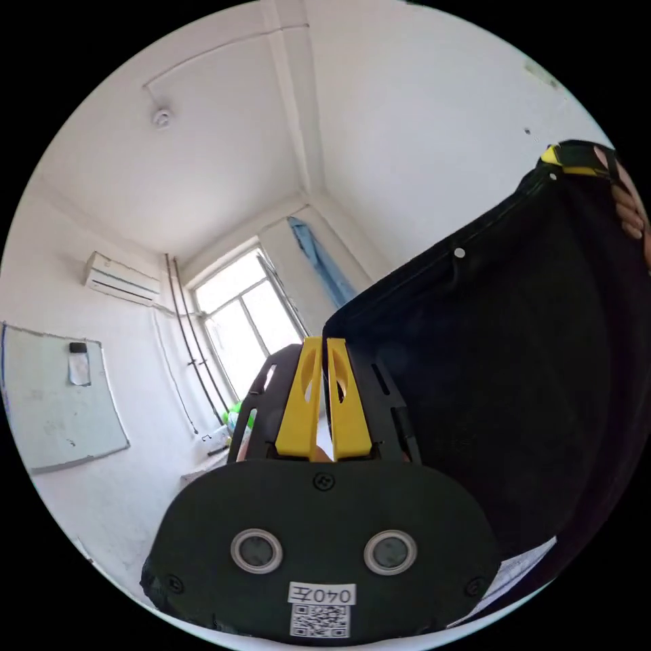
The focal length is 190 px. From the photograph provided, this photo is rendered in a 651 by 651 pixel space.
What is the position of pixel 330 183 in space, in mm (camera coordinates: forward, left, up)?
(2679, -4, 2495)

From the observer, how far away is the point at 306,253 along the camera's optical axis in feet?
9.635

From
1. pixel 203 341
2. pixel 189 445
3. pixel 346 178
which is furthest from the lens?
pixel 203 341

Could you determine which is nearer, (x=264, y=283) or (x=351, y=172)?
(x=351, y=172)

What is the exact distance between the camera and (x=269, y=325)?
10.656ft

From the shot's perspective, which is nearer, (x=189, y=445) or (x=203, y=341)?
(x=189, y=445)

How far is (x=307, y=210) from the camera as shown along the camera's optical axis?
10.121ft

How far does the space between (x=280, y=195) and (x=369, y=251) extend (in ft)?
6.649

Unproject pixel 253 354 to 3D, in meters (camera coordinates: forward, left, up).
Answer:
(3.217, 1.368, -0.419)

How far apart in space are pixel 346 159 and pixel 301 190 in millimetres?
1371

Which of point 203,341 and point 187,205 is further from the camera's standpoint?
point 203,341

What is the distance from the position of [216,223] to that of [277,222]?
45.54 inches

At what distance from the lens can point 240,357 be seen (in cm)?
322.1

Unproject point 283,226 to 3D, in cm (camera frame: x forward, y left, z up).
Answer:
(309.7, 85.4, 188.8)

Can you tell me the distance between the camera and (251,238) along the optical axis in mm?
3114

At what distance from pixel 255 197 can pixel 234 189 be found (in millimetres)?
449

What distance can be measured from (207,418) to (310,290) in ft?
8.162

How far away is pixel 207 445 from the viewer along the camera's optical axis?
6.374ft

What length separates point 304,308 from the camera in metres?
2.908

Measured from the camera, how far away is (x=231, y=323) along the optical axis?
10.826 ft

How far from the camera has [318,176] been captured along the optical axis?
261.9cm

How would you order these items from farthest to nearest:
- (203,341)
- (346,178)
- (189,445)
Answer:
(203,341)
(346,178)
(189,445)

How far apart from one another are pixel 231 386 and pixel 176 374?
1132 millimetres
